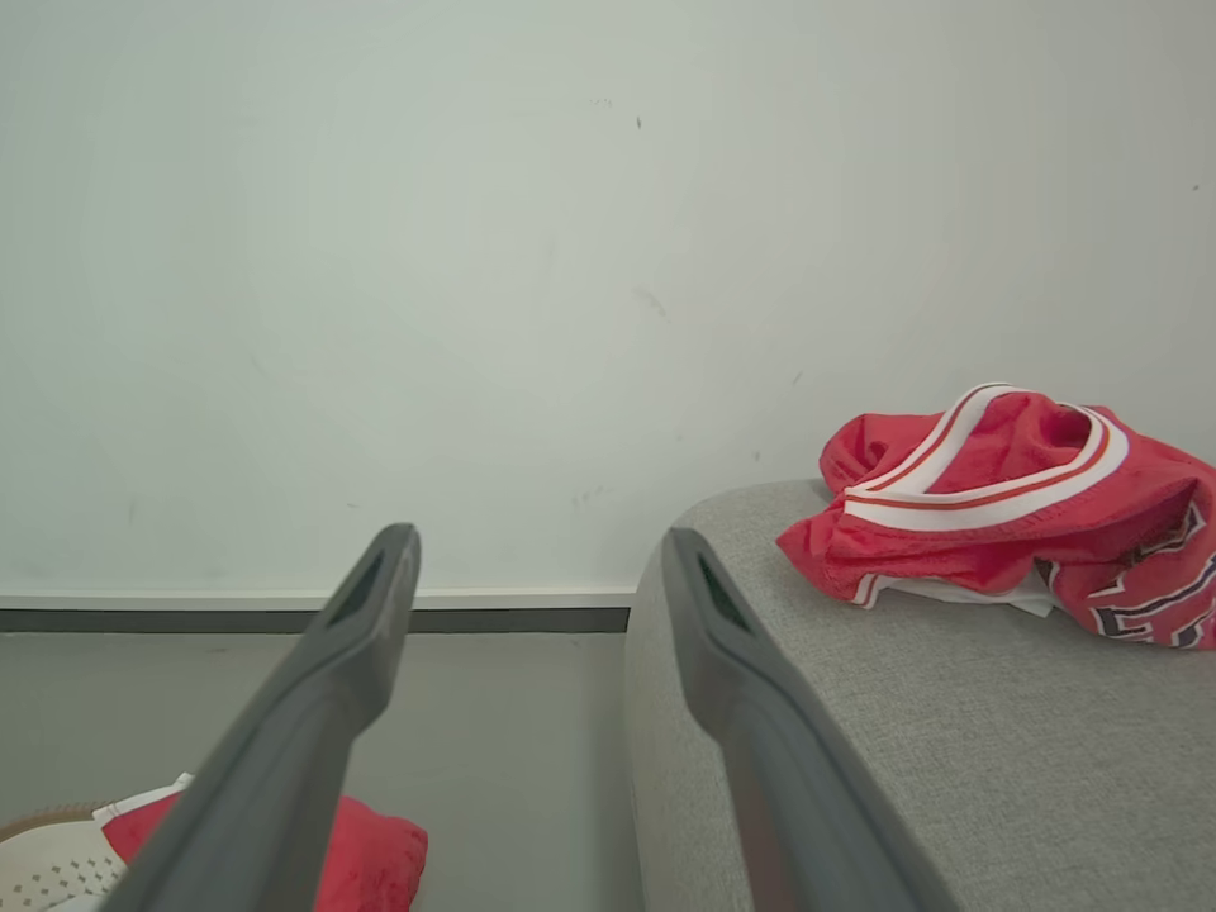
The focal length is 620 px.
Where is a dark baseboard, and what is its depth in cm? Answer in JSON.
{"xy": [479, 622], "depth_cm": 83.7}
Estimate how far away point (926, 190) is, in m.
0.579
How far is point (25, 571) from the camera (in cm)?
81.3
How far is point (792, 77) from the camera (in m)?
0.539
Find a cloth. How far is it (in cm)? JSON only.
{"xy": [1013, 502], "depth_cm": 26.1}
